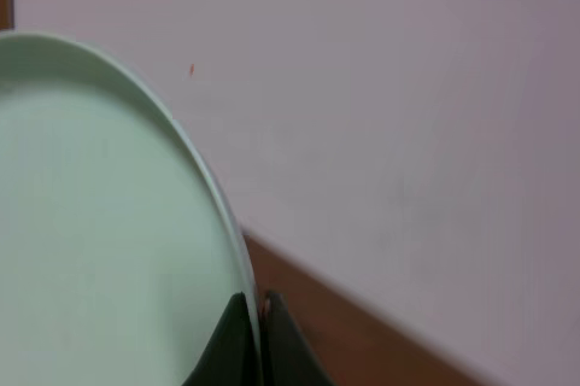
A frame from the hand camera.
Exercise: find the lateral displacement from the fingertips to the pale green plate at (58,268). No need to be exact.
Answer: 73 mm to the left
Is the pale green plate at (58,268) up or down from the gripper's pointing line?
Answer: down
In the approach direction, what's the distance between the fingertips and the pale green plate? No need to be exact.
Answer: 51 mm
